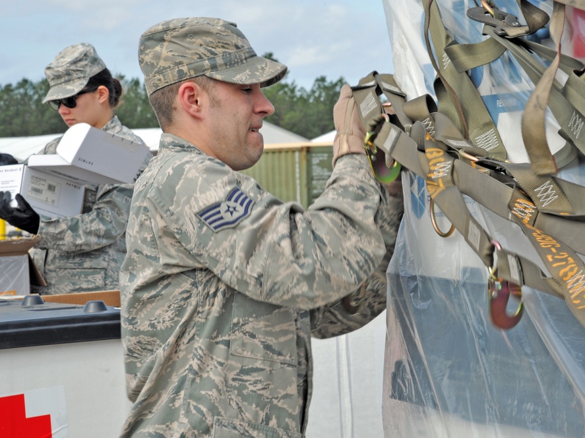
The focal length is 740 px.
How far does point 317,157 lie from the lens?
683 inches

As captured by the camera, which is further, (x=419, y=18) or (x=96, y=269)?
(x=96, y=269)

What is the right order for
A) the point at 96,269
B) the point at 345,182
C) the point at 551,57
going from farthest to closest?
the point at 96,269 → the point at 345,182 → the point at 551,57

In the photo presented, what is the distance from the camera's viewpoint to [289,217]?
141cm

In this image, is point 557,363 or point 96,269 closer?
point 557,363

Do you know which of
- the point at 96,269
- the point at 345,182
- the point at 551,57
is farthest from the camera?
the point at 96,269

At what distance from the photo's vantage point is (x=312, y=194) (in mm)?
17356

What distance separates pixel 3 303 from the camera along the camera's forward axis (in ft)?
7.98

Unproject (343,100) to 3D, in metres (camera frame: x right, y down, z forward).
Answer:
(0.11, -0.25, 1.53)

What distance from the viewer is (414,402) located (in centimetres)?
155

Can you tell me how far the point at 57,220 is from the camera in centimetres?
334

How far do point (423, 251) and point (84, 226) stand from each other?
2.20 metres

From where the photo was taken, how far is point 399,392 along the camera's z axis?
1.61 metres

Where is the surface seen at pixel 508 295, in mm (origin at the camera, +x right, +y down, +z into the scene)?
(352, 125, 1207)

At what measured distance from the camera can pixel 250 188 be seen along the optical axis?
145 cm

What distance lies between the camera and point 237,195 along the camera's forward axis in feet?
4.59

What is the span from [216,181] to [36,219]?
225 centimetres

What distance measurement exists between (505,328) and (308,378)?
1.59 feet

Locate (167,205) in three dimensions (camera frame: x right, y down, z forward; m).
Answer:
(-0.24, -0.03, 1.44)

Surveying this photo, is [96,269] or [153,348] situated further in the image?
[96,269]

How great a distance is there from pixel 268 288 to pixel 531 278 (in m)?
0.46

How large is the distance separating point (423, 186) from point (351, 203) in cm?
16

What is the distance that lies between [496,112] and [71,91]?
263 cm
